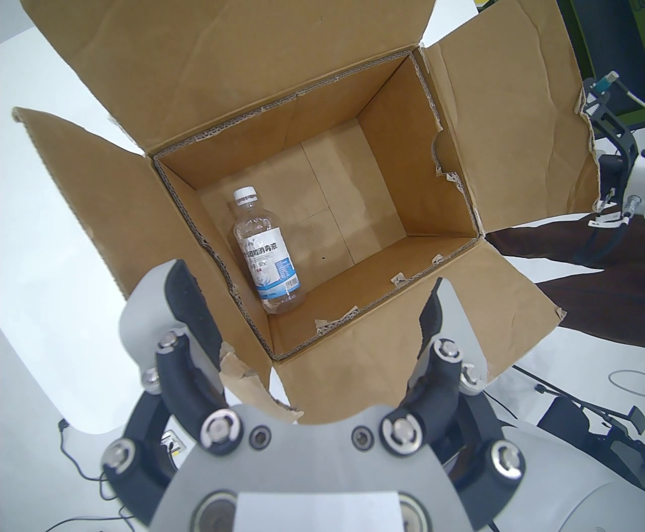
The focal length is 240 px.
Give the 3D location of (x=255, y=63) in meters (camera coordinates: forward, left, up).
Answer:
(0.185, 0.046, 0.165)

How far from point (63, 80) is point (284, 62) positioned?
1.166 ft

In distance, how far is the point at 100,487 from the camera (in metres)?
0.938

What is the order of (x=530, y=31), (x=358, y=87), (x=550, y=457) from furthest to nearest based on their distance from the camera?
(x=550, y=457)
(x=358, y=87)
(x=530, y=31)

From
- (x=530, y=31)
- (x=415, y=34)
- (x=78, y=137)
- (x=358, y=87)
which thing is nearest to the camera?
(x=78, y=137)

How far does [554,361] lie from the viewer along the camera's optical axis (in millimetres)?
1498

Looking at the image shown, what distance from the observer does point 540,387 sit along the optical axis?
4.763 ft

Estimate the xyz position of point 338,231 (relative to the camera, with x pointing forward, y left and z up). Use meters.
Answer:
(0.416, -0.045, 0.065)

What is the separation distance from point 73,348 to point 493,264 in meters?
0.596

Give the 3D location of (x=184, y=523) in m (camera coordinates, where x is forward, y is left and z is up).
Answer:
(0.044, 0.026, -0.052)

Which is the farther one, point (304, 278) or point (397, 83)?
point (304, 278)

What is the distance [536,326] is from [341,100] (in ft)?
1.103

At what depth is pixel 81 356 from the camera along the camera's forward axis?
0.347 meters

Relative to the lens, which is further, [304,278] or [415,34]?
[304,278]

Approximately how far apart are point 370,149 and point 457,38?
7.61 inches

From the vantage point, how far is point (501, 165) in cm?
25.5

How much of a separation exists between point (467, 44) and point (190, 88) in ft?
0.889

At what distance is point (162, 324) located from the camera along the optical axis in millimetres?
88

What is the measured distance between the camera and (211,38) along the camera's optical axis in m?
0.153

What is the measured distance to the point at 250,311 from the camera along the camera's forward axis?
0.879 feet

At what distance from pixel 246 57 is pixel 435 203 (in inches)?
11.37

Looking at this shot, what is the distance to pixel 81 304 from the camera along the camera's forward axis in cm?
33.9

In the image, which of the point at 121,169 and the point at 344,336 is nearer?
the point at 121,169
